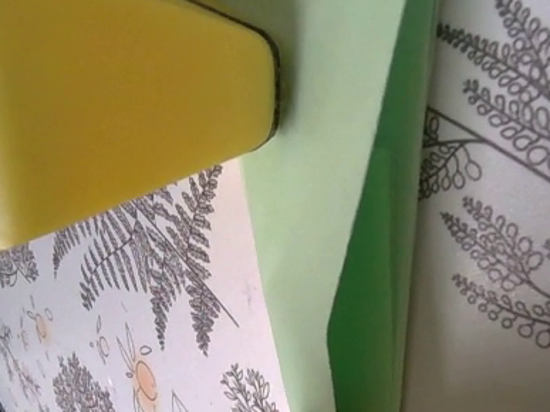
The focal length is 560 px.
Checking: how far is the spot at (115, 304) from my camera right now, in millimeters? Around 150 mm.
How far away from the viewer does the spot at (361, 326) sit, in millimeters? Around 78 mm.
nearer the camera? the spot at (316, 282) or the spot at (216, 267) The spot at (316, 282).
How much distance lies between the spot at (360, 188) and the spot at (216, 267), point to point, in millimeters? Around 45 mm.
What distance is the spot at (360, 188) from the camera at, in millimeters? Around 74 mm.
